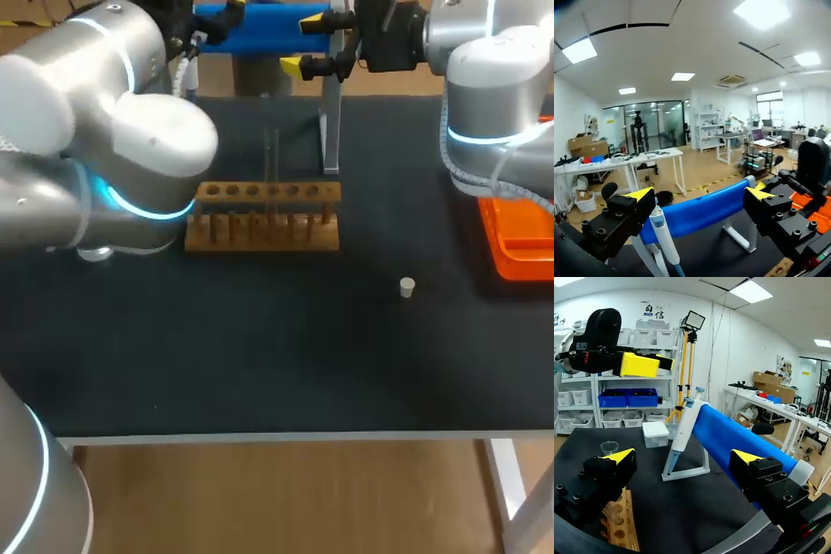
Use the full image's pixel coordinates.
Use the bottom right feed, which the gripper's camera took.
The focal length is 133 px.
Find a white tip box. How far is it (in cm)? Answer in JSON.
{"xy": [655, 434], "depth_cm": 53.6}
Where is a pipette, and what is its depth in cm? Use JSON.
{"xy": [683, 426], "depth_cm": 26.5}
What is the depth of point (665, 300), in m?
1.881
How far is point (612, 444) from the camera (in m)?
0.404
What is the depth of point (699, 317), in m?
1.426
